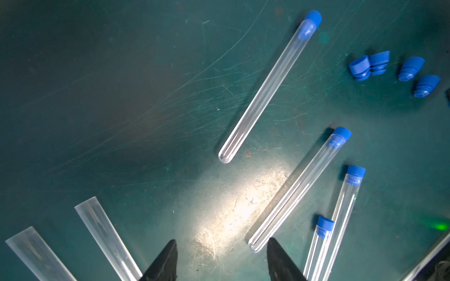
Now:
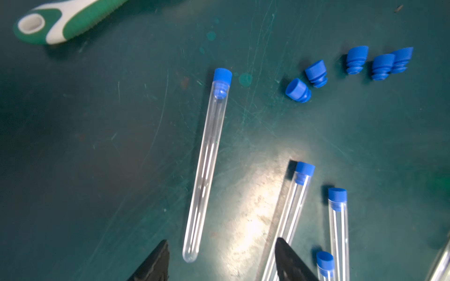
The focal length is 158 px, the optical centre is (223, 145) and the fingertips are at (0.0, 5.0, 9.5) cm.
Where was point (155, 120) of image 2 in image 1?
[243, 28]
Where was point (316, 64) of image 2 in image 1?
[383, 52]
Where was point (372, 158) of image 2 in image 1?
[389, 160]
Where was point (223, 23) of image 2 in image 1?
out of view
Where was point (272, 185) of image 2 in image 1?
[308, 138]
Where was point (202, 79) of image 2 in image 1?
[293, 17]
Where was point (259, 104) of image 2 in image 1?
[325, 64]
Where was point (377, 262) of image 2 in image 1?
[361, 252]
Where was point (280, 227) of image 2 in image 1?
[299, 179]
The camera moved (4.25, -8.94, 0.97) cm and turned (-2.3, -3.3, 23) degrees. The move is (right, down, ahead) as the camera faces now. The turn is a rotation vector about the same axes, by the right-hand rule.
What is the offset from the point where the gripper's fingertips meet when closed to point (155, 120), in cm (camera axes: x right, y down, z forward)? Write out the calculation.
In image 1: (243, 28)
Lens distortion: small
With the camera's turn undone = (243, 28) rotated by (2.3, 3.3, -23) degrees = (203, 18)
Shift in y = 18 − 120 = -102 px
Pixels from centre = 18 − 145 = -127 px
Depth = (focal length × move down − pixels from centre × move ahead) / shift = (158 × (-8.94) − (-127) × 0.97) / (-102) = (-1412.52 − (-123.19)) / (-102) = -1289.33 / (-102) = 12.6 cm
Right of the camera = (x − centre x) × depth / focal length = (155 − 223) × 12.6 / 158 = -5.4 cm
Down from the camera = (y − centre y) × depth / focal length = (120 − 145) × 12.6 / 158 = -2.0 cm
From the fingertips = (right, down, depth) − fingertips = (-5.4, -2.0, 12.6) − (0.0, 5.0, 9.5) = (-5.4, -7.0, 3.1) cm
Between the fingers? no
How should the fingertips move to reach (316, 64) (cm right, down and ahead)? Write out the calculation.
In image 1: (383, 52)
Lens distortion: small
With the camera's turn undone = (383, 52) rotated by (2.3, 3.3, -23) degrees = (352, -25)
Shift in y = -25 − 64 = -89 px
Pixels from centre = -25 − 145 = -170 px
Depth = (focal length × move down − pixels from centre × move ahead) / shift = (158 × (-8.94) − (-170) × 0.97) / (-89) = (-1412.52 − (-164.9)) / (-89) = -1247.62 / (-89) = 14.0 cm
Right of the camera ≈ 8.4 cm
Down from the camera ≈ -6.7 cm
From the fingertips = (right, down, depth) − fingertips = (8.4, -6.7, 14.0) − (0.0, 5.0, 9.5) = (8.4, -11.7, 4.5) cm
Between the fingers? no
